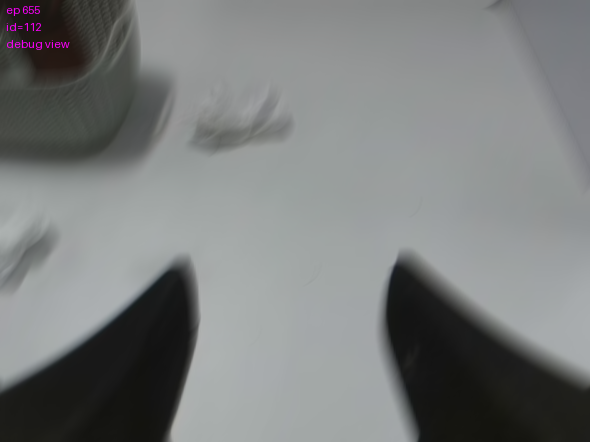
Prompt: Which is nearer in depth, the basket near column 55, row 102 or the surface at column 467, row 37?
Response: The basket near column 55, row 102.

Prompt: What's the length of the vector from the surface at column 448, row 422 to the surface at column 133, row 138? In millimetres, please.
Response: 426 mm.

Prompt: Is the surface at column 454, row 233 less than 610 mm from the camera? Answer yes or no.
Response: Yes.

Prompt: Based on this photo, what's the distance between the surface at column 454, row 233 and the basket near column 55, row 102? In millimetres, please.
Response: 344 mm.

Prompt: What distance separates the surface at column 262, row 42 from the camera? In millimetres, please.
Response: 556 mm.

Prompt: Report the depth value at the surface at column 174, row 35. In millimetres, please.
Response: 560 mm.

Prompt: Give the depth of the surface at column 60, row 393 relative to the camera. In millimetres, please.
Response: 66 mm.

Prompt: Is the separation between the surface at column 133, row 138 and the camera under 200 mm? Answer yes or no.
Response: No.

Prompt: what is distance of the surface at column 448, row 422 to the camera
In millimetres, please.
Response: 81 mm.

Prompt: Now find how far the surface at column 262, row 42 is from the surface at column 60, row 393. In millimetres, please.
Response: 540 mm.

